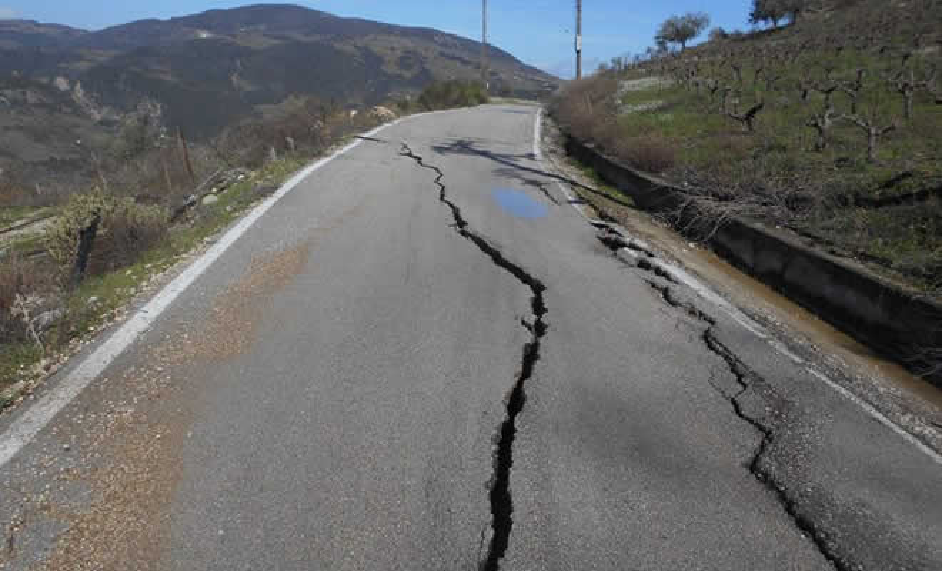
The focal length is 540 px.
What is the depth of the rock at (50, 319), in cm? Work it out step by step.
Endpoints: (33, 325), (63, 312)
Physical span: about 22.7 cm
Apparent span = sqrt((63 - 33)^2 + (325 - 312)^2) = 33 px
Distance from the camera = focal length * physical span / apparent span = 540 * 22.7 / 33 = 371.5 cm
